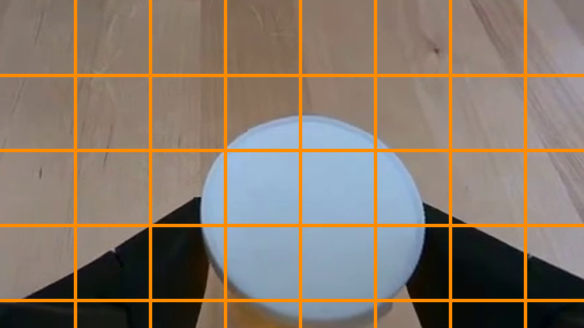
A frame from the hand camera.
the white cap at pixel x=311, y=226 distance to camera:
8.6 cm
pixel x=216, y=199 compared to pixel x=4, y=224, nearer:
pixel x=216, y=199
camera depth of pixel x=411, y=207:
9.0 cm
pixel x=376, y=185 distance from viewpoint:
9.1 cm
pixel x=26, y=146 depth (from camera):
16.1 cm
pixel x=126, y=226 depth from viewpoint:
15.0 cm
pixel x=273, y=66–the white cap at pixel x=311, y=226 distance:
12.5 cm
